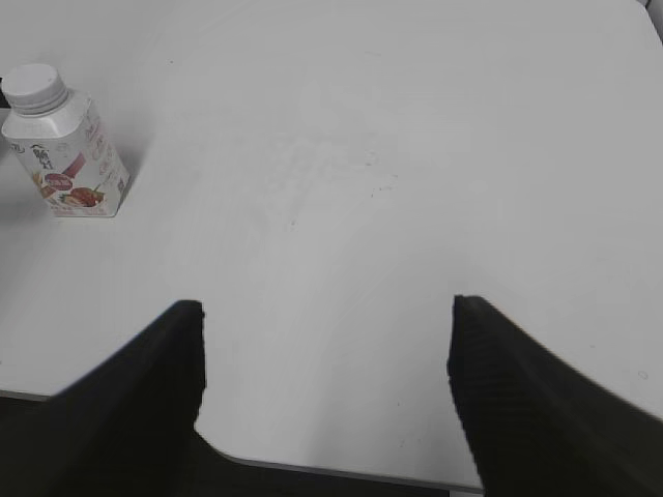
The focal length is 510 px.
Point the gripper at the cap located at x=33, y=87: going by the camera picture, up or down?
In the picture, up.
How far forward must the end effector still travel before its fingertips draw level with the cap located at x=33, y=87?
27.2 cm or so.
Relative to the gripper, is the cap located at x=33, y=87 on the left? Return a boolean.
True
